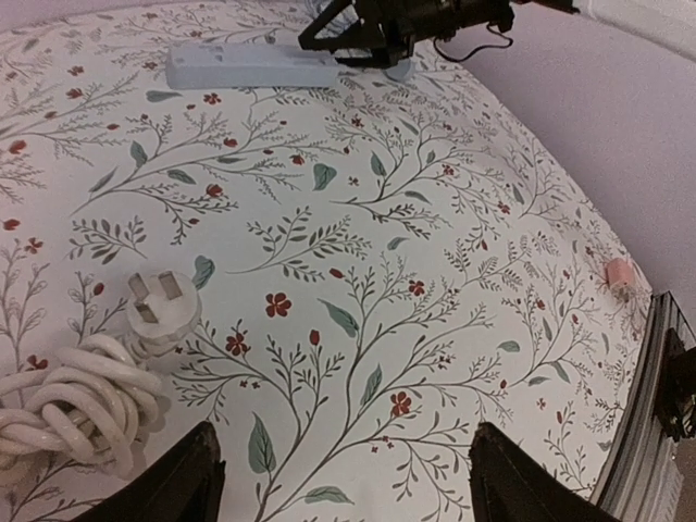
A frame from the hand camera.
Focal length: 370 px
the power strip seen at <197, 65> fingertip range: 30.7 cm
the plug seen at <163, 309> lateral offset from jaws: left: 7.7 cm
axial distance tip to the plug seen at <163, 309>: 5.9 cm
